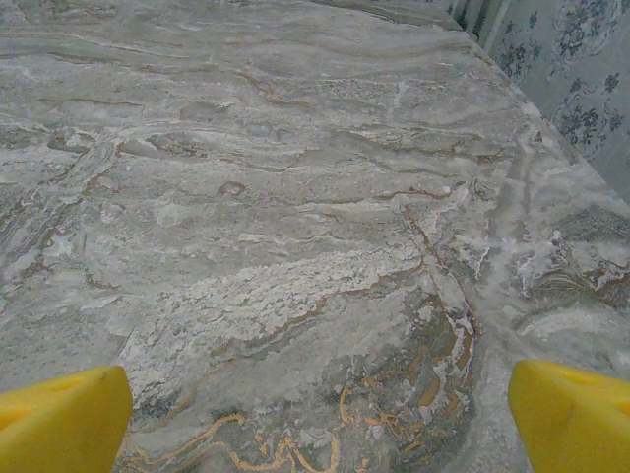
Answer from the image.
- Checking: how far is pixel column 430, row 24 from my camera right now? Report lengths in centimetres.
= 37.4
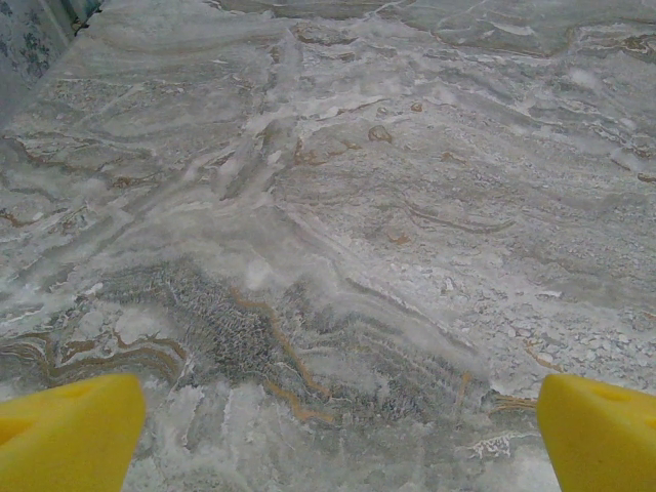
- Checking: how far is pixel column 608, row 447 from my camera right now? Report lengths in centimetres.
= 7.0
